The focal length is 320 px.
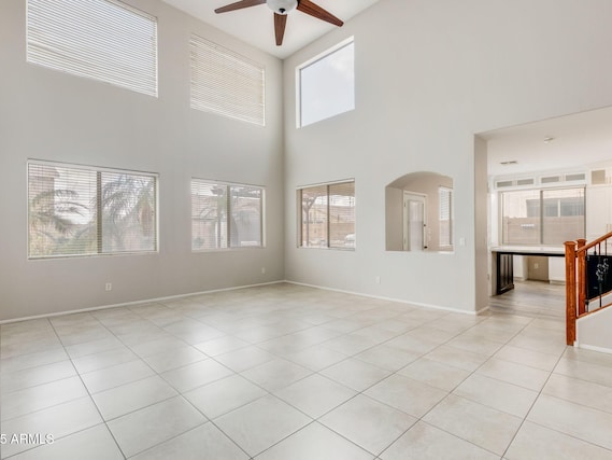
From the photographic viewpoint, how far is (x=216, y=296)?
21.3 ft

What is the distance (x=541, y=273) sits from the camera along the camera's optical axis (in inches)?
315

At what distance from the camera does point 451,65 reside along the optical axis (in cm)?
503

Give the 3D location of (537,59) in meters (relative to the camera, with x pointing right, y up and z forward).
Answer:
(3.04, 2.23, 4.13)

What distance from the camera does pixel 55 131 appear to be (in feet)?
16.9

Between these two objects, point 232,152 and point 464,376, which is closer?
point 464,376

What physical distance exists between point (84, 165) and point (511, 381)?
642cm

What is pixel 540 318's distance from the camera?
181 inches

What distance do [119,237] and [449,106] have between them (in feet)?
19.5

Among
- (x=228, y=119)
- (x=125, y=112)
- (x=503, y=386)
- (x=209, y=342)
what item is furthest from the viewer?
(x=228, y=119)

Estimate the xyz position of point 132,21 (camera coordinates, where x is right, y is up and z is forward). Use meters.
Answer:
(-3.09, 3.74, 5.98)

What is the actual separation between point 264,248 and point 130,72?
4.31m

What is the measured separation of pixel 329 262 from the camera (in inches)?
278

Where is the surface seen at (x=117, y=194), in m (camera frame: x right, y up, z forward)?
(-3.28, 0.62, 5.84)

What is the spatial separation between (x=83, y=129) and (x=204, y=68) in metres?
2.75

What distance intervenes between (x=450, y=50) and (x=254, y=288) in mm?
5889

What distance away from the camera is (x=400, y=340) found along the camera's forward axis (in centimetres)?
376

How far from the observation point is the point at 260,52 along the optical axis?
25.5ft

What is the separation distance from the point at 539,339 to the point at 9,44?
8073 mm

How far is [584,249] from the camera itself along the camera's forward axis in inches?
139

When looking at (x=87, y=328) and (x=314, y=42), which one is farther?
(x=314, y=42)

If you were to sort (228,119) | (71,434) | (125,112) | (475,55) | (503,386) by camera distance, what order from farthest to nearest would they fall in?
(228,119), (125,112), (475,55), (503,386), (71,434)

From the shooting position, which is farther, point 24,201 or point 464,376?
point 24,201
